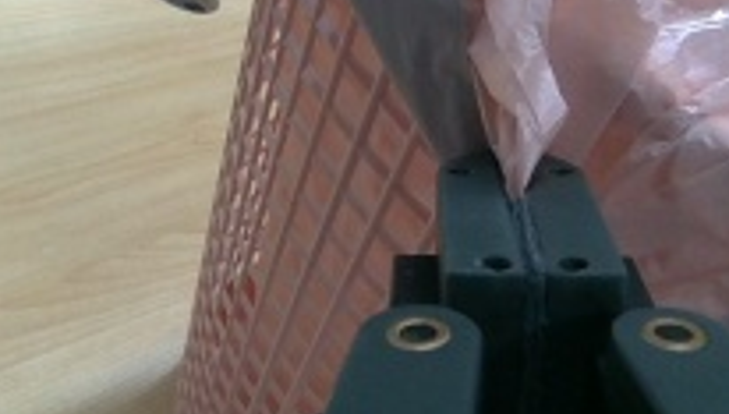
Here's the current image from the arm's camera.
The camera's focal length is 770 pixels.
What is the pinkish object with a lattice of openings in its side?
It appears to be a basket with a mesh wall.
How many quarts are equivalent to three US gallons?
Twelve quarts
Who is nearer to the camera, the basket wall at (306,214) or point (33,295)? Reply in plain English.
It's the basket wall at (306,214).
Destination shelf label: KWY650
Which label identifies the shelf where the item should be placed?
The destination shelf is labelled KWY650.
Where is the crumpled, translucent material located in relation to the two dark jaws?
Part of the material is gathered between the tips of the two jaws, and more of it lies beyond them to the right.
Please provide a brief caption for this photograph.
A dark gripper grasps a thin plastic bag beside a pink mesh basket.
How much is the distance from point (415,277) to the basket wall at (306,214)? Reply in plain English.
Estimated: 0.088m.
